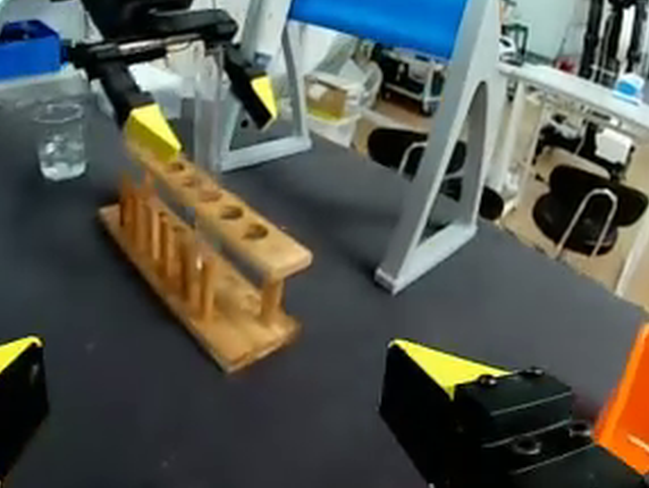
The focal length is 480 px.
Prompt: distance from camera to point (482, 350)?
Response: 39.2 cm.

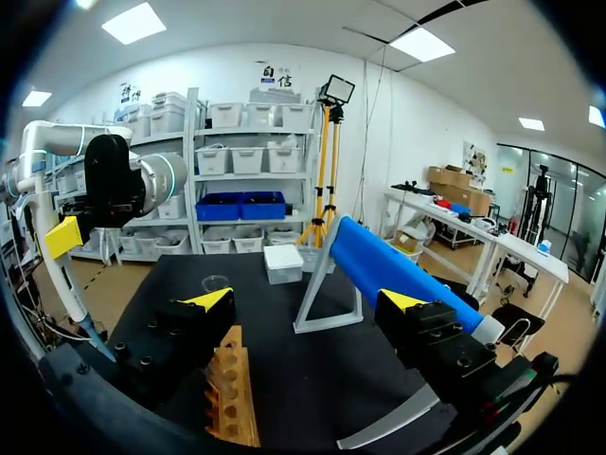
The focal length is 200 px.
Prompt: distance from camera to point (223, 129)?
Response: 150.0 cm.

